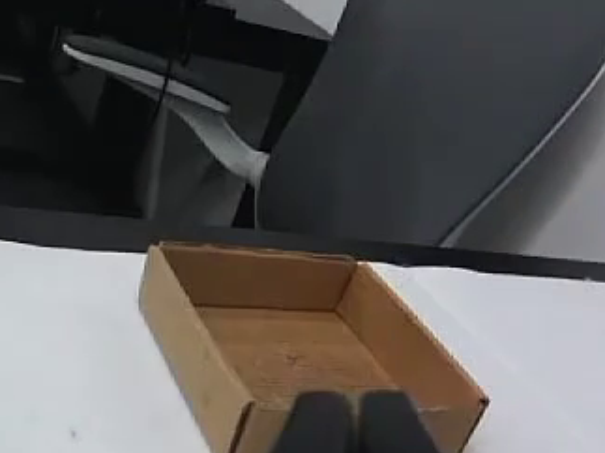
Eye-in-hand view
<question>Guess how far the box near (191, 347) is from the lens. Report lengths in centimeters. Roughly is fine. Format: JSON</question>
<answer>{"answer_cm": 49}</answer>
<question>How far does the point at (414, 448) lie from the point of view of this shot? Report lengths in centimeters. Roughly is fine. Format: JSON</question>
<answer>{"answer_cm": 10}</answer>
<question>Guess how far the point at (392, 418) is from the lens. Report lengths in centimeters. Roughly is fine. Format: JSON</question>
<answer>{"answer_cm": 11}</answer>
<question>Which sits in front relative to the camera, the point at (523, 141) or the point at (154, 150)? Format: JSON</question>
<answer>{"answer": "point at (523, 141)"}</answer>
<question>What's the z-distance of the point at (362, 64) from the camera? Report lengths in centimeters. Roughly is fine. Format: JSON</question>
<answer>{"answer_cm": 126}</answer>
